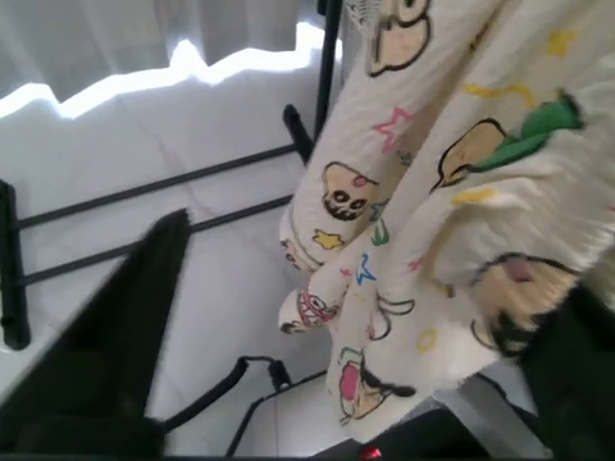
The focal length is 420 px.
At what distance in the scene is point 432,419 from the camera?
0.56m

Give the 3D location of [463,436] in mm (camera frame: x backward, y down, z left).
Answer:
(-558, 275, -208)

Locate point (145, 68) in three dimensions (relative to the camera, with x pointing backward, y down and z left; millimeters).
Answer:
(-1032, -409, 407)

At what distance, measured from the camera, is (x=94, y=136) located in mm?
1034

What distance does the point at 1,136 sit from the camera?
99.8 centimetres

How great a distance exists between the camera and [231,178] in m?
1.03

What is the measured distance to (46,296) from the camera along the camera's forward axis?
84.9 centimetres

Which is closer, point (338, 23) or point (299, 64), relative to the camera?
point (338, 23)

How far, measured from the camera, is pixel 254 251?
950mm

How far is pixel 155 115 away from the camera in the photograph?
3.556 feet

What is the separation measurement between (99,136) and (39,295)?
0.42 meters

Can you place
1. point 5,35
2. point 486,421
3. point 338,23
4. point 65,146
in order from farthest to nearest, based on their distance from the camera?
1. point 65,146
2. point 5,35
3. point 338,23
4. point 486,421

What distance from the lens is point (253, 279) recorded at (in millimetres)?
920

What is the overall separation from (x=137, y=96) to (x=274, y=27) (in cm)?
40.4

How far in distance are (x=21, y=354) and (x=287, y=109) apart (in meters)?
0.84

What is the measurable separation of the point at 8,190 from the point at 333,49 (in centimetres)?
79.6

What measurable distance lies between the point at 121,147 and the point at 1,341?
1.663 feet

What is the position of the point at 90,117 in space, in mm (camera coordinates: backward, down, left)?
(-1053, -293, 560)

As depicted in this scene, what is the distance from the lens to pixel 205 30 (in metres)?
1.00

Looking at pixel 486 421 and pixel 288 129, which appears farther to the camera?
pixel 288 129

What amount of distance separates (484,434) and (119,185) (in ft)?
2.95

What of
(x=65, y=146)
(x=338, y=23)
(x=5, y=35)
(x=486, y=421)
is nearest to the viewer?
(x=486, y=421)

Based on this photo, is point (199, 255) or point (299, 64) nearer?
point (199, 255)
